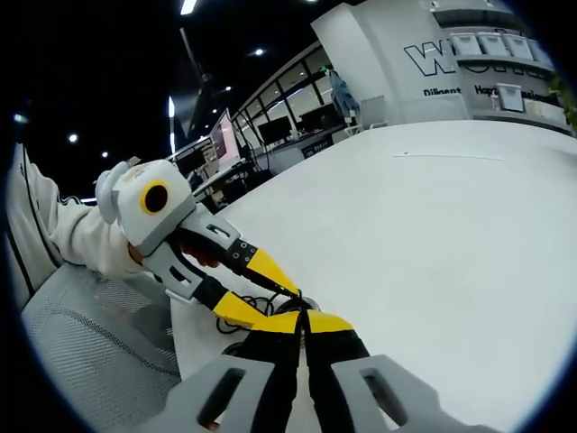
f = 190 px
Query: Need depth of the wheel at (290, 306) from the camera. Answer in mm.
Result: 143 mm.
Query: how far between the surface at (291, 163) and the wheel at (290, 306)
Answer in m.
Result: 2.291 m.
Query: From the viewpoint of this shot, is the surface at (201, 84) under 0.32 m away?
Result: No.
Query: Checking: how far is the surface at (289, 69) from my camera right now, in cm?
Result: 320.7 cm.
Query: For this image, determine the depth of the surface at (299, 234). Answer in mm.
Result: 276 mm.
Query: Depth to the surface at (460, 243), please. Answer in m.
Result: 0.134 m.
